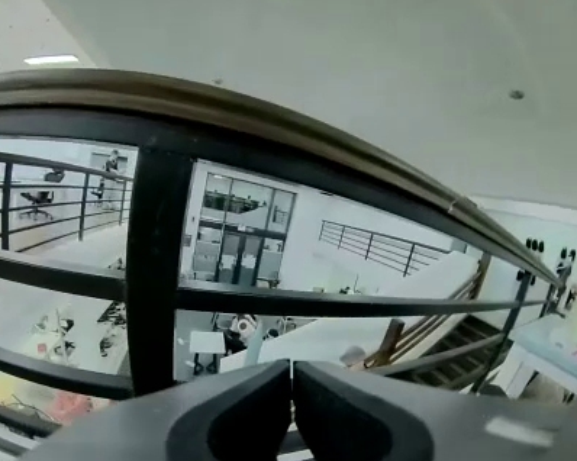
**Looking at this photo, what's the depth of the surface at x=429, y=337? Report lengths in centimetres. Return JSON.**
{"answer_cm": 290.3}

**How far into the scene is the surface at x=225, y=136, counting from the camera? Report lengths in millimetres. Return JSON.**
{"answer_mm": 217}

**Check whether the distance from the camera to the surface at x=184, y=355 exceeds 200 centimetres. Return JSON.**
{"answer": true}

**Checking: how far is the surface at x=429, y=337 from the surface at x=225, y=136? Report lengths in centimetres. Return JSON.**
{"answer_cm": 397.1}

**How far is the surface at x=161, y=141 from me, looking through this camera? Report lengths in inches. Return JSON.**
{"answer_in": 7.8}

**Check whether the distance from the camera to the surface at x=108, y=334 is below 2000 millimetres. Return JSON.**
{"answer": false}

